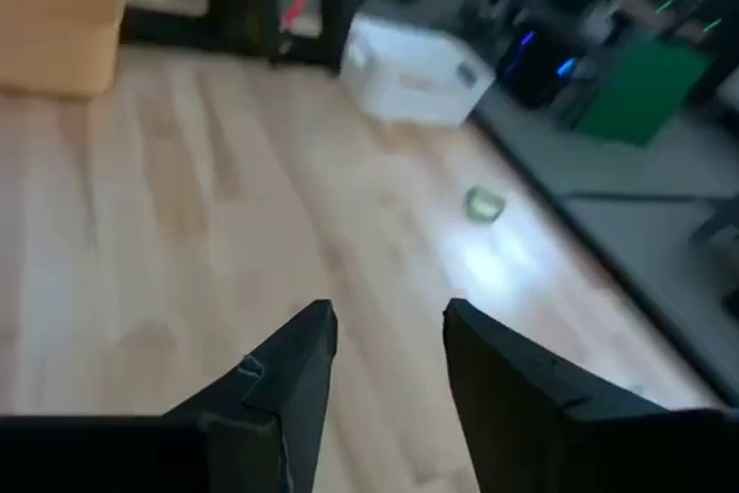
- Edge to edge, how wide is the white basket at 393,69? [cm]
- 20.5 centimetres
